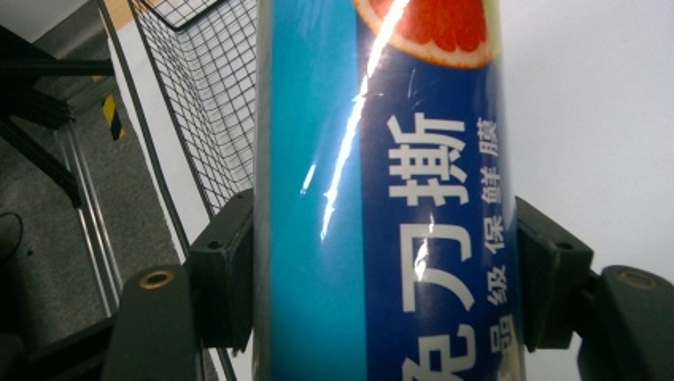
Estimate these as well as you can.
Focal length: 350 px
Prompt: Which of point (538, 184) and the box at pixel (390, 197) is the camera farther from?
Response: point (538, 184)

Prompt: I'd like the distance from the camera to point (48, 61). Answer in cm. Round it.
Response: ~110 centimetres

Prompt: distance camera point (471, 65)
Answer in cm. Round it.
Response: ~6 centimetres

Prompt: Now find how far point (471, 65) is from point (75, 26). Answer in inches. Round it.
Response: ~61 inches

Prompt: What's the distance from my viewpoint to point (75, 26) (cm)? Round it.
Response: ~118 centimetres

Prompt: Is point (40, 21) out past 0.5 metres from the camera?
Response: yes

